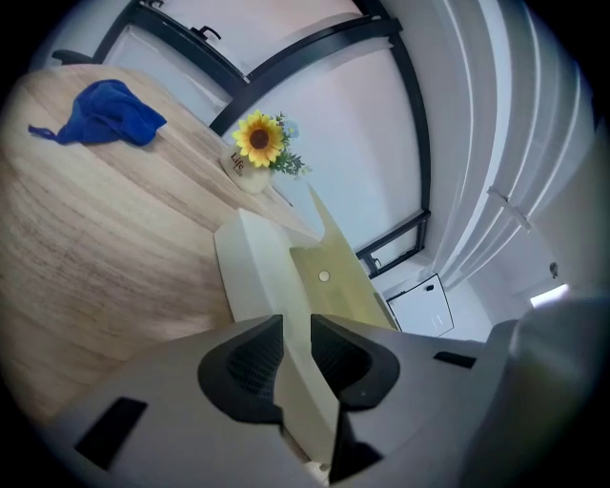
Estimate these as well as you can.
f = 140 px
In this picture, how far from the camera is the spot at x=424, y=330?

The distance from the camera to the spot at x=424, y=330 is 167.6 cm.

In this picture, how far from the camera is the pale cream rectangular box near x=253, y=272?

The distance from the camera to the pale cream rectangular box near x=253, y=272 is 12.4 cm.

In this picture, how far from the camera is the spot at x=351, y=201?

The distance from the camera to the spot at x=351, y=201 is 106.9 cm.

In this picture, how far from the camera is the spot at x=197, y=331?

The distance from the camera to the spot at x=197, y=331 is 9.5 cm.

